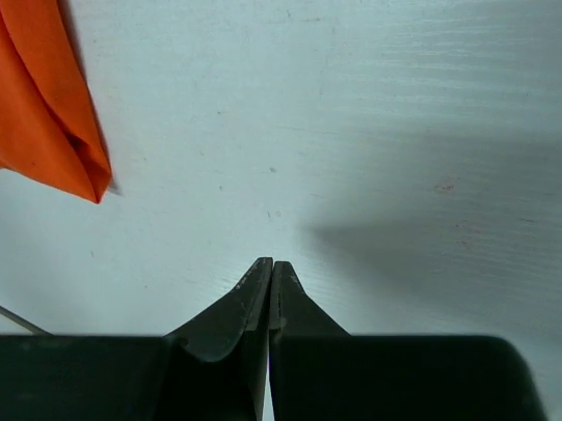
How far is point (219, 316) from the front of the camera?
3.61 inches

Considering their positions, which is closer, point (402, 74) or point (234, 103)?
point (402, 74)

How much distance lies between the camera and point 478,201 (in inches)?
4.85

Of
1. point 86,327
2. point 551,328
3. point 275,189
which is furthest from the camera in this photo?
point 86,327

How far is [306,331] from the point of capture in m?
0.083

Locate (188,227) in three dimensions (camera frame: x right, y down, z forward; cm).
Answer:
(-4.9, 0.9, 21.7)

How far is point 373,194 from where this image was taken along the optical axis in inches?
5.61

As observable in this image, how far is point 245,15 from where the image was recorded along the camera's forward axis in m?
0.131

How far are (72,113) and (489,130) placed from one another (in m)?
0.184

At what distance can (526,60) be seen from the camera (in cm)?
9.7

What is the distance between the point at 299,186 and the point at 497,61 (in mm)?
80

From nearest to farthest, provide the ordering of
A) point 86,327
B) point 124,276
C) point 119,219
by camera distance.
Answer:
1. point 119,219
2. point 124,276
3. point 86,327

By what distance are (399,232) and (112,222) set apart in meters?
0.188

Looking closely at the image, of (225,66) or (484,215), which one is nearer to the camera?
(484,215)

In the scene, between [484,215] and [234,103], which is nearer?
[484,215]

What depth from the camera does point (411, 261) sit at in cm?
15.0

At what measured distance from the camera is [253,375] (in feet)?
0.309

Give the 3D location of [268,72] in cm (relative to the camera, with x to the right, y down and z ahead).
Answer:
(-0.4, -4.7, 13.9)

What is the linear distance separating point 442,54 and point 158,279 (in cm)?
22.3

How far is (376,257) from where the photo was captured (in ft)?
0.519

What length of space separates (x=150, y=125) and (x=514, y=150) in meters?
0.147

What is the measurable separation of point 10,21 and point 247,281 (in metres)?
0.161

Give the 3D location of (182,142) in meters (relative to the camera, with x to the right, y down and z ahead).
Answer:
(-0.043, -0.030, 0.181)
